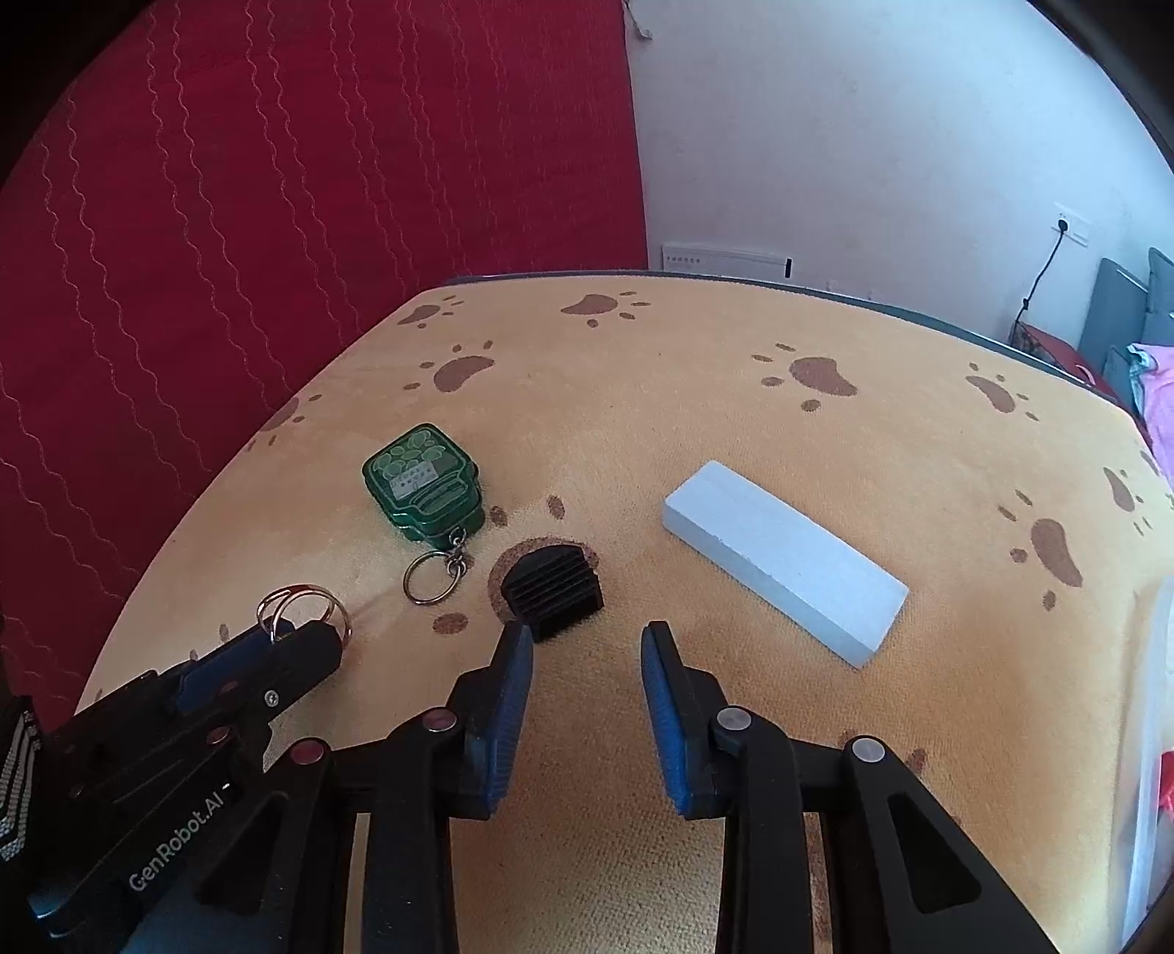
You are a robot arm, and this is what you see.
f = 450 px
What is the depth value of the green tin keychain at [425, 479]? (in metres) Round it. 0.18 m
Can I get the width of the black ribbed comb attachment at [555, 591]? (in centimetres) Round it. 3 cm
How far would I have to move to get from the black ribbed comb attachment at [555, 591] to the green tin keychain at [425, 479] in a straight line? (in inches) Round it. 3 in
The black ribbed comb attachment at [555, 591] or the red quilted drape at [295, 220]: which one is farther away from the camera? the red quilted drape
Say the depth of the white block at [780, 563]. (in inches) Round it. 5 in
